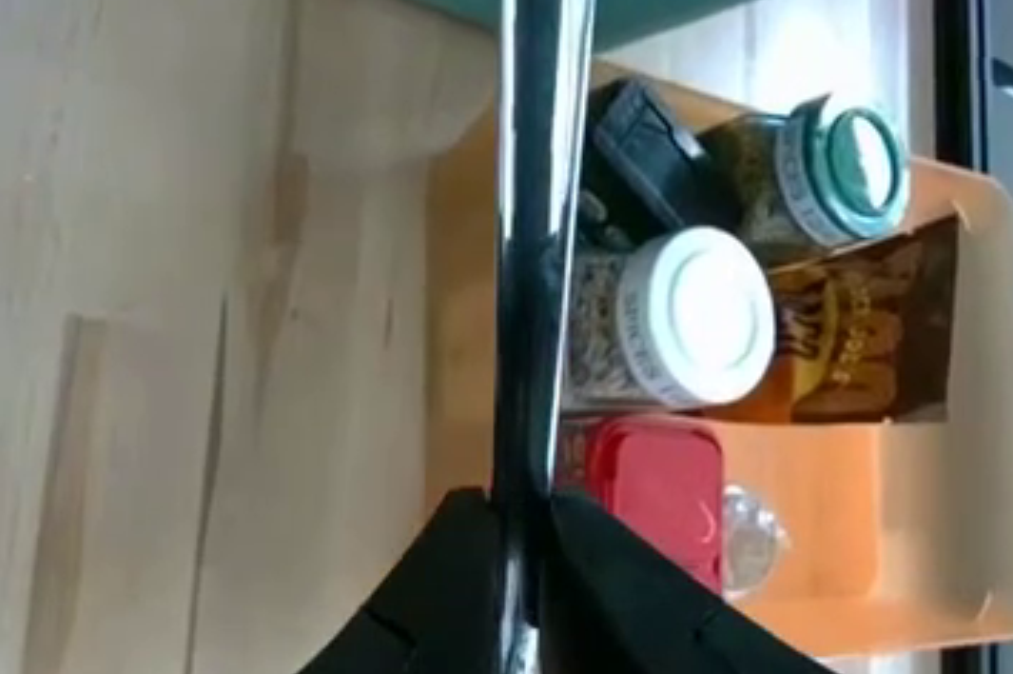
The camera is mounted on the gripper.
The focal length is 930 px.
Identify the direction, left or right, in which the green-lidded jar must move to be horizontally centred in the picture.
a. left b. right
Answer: a
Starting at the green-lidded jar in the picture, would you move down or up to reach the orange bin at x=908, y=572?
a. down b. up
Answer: a
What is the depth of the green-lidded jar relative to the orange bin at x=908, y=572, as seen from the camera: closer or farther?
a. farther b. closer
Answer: b
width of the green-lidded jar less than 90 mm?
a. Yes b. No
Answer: a
